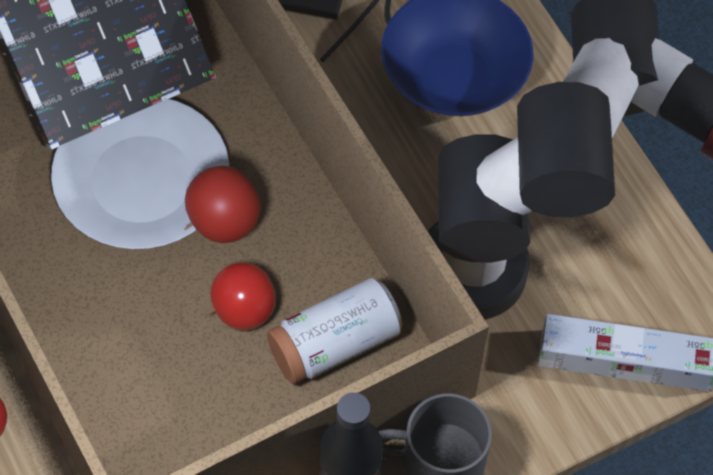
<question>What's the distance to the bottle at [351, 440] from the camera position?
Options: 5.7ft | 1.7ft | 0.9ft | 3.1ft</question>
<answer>5.7ft</answer>
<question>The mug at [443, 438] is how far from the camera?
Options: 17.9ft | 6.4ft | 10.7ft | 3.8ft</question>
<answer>6.4ft</answer>
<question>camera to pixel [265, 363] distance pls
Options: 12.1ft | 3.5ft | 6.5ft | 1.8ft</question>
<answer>6.5ft</answer>
